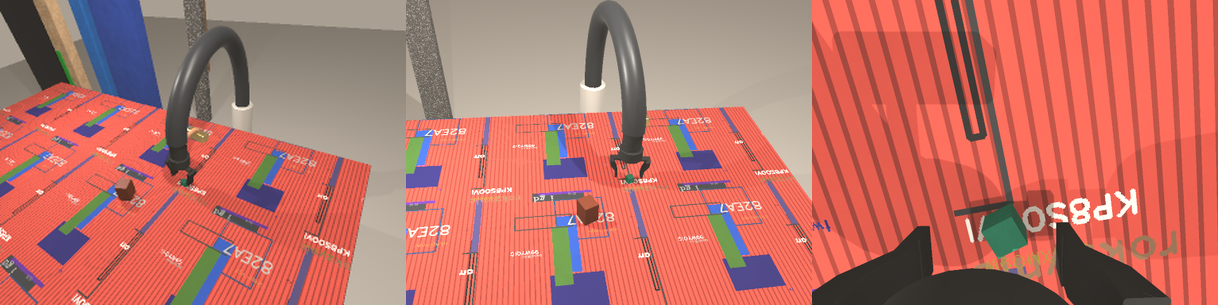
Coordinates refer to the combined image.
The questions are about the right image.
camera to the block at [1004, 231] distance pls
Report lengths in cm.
13.0 cm
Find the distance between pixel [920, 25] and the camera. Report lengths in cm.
12.5 cm
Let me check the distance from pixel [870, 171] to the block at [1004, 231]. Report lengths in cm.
8.1 cm
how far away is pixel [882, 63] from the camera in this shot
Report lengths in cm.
12.9 cm
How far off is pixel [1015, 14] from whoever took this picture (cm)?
12.5 cm
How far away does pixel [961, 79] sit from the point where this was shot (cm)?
13.1 cm
